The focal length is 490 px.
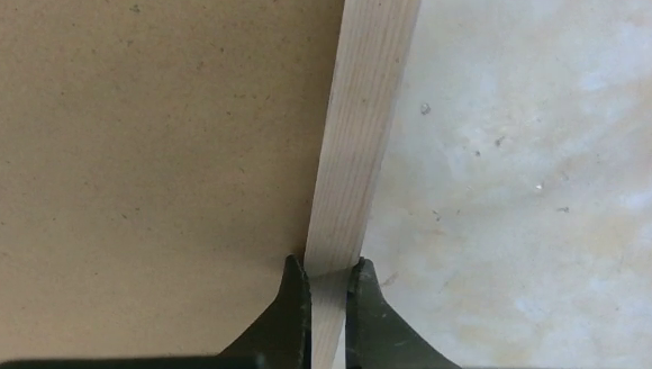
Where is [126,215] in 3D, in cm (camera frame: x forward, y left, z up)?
(14.6, 6.0, -0.9)

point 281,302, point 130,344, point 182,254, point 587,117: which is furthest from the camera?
point 130,344

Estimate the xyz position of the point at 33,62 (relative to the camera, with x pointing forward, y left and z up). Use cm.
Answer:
(12.3, 7.3, 3.0)

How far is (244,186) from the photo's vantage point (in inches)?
5.40

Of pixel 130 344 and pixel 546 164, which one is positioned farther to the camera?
pixel 130 344

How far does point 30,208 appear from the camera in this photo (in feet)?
0.48

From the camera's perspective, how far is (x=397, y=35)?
0.11m

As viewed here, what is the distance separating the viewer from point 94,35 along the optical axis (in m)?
0.12

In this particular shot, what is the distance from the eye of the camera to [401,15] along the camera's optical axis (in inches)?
4.12

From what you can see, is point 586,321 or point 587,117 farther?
point 586,321

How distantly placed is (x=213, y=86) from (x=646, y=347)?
0.556ft

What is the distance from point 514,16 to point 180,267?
0.12 meters

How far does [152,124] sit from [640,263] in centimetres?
15.1

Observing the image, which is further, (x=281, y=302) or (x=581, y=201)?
(x=581, y=201)

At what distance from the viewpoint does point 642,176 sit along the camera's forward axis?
13.2cm

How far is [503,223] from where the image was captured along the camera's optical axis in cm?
14.6

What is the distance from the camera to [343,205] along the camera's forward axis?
0.421 feet

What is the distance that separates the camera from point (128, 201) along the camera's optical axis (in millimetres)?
143

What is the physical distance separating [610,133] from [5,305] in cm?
20.4

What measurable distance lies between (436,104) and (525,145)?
28 millimetres

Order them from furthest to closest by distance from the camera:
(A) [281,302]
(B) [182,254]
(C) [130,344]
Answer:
1. (C) [130,344]
2. (B) [182,254]
3. (A) [281,302]

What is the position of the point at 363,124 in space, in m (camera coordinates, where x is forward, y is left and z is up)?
(0.117, -0.009, 0.014)

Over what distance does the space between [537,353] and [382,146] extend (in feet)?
0.36
